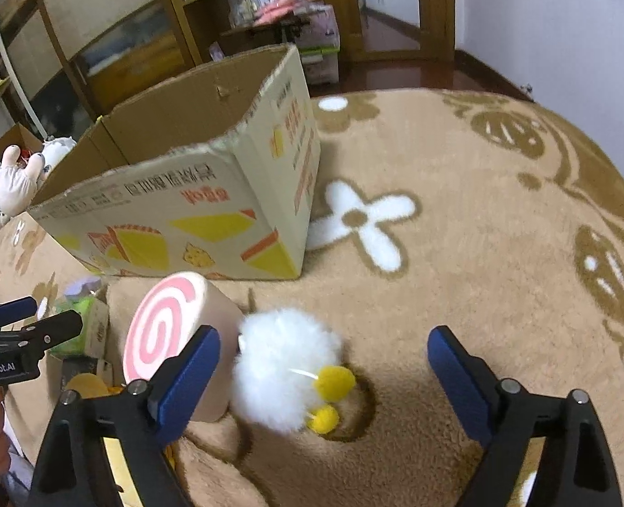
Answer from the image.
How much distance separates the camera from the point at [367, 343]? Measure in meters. 0.150
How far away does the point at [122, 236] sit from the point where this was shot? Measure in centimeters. 16.2
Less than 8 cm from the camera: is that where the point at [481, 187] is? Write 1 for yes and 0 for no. 0
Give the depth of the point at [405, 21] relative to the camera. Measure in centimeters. 127.4
